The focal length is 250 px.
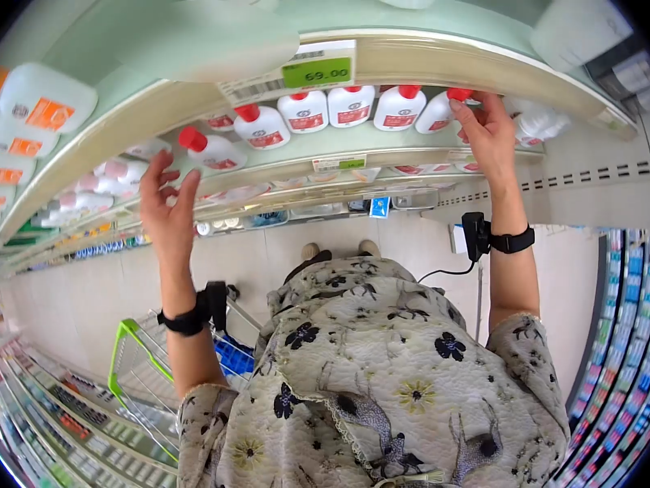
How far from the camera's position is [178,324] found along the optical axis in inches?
10.78

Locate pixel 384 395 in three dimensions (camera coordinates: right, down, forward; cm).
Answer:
(5.0, 12.5, 17.6)

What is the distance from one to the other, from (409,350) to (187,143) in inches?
12.16

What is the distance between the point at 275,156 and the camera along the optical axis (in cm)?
35.4

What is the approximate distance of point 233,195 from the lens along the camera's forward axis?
0.565 m

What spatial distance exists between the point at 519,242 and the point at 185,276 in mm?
434

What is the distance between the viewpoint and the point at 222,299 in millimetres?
330

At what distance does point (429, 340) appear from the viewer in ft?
0.666

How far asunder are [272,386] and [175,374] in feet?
0.637

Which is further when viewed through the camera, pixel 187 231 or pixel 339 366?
pixel 187 231

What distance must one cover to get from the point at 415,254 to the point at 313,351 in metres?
1.215

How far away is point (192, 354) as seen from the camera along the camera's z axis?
0.282 m

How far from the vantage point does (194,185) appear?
24.7cm

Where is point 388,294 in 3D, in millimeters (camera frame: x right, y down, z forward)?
(80, 63, 303)

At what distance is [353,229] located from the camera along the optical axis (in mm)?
1232

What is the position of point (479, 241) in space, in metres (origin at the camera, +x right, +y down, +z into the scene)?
(0.219, -0.005, 0.305)

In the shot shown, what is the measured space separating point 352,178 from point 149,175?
17.85 inches

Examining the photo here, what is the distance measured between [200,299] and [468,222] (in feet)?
1.289

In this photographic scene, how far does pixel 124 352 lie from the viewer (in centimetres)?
58.2
